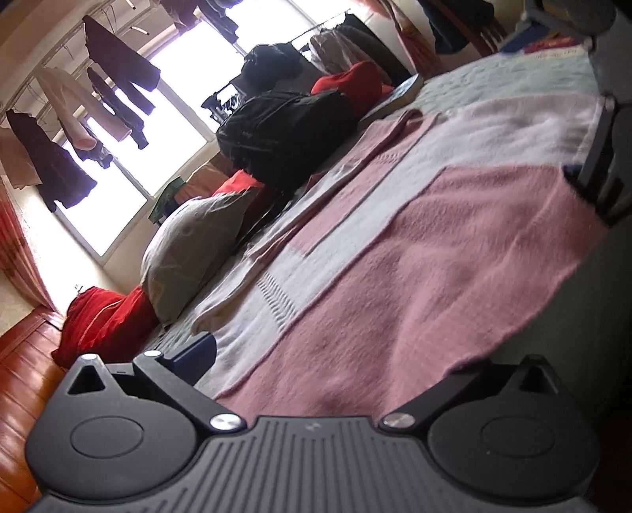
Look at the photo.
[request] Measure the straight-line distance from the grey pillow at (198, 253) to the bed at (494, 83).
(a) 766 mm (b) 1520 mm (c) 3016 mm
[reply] (a) 766 mm
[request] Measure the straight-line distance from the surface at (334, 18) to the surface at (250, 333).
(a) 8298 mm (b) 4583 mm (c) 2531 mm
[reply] (c) 2531 mm
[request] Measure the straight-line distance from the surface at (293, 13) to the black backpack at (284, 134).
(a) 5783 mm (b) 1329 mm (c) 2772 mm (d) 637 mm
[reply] (c) 2772 mm
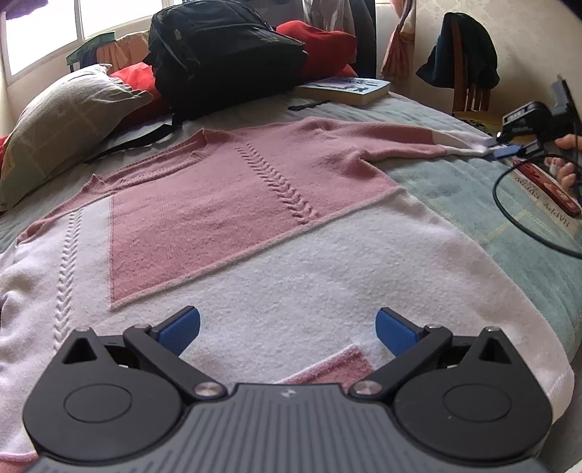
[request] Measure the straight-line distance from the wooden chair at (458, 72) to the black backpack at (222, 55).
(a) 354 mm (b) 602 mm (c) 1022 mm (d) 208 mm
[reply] (c) 1022 mm
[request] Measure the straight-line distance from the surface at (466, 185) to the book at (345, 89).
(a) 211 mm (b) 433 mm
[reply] (b) 433 mm
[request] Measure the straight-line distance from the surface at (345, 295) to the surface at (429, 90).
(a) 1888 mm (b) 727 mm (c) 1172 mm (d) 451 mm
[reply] (a) 1888 mm
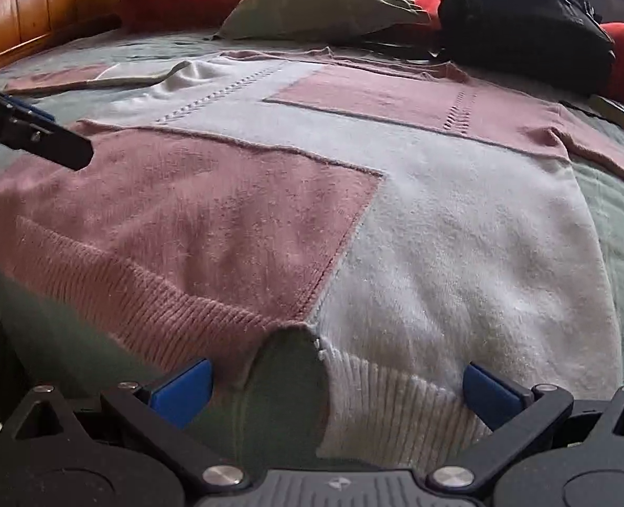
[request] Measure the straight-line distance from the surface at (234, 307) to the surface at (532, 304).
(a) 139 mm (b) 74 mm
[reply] (a) 139 mm
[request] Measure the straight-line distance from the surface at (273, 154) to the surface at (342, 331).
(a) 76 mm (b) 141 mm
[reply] (b) 141 mm
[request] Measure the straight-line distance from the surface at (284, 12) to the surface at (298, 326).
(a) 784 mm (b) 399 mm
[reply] (a) 784 mm
